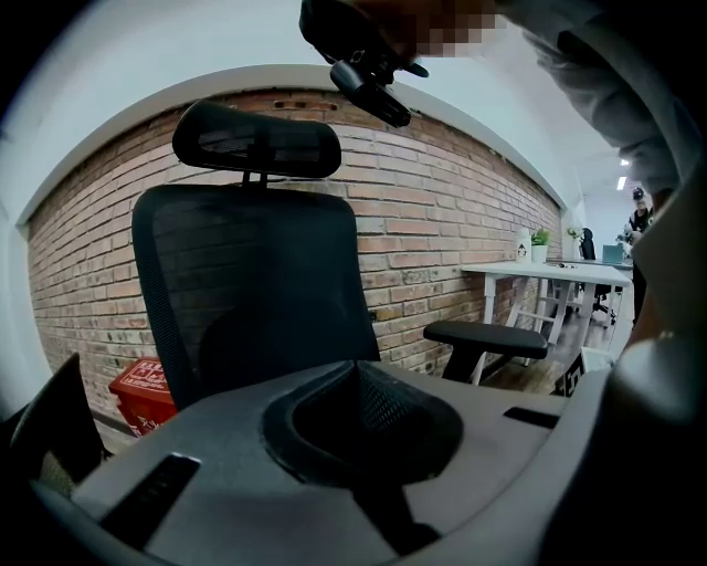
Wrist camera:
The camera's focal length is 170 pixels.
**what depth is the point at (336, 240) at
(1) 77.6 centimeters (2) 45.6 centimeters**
(2) 45.6 centimeters

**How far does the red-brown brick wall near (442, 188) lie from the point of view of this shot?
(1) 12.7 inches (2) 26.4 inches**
(2) 26.4 inches

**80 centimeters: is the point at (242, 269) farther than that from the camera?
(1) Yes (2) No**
(2) No

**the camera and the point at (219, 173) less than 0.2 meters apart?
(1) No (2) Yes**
(1) No

